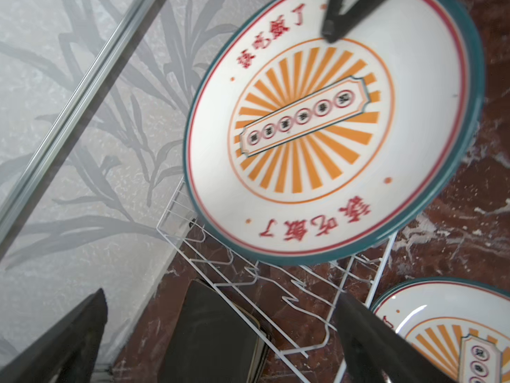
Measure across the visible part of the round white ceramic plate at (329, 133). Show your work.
Physical size ≈ 19.7 cm
Edges: (188, 120), (476, 120)
Size in the image = 476 - 188 = 288 px
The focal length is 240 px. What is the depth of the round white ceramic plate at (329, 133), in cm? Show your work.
Depth = focal length · physical size / size in the image = 240 · 19.7 / 288 = 16.4 cm
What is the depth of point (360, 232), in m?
0.123
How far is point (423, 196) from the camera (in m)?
0.111
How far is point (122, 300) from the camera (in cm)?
66.3
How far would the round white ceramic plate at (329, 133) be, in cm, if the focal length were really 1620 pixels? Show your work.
Depth = focal length · physical size / size in the image = 1620 · 19.7 / 288 = 110.8 cm
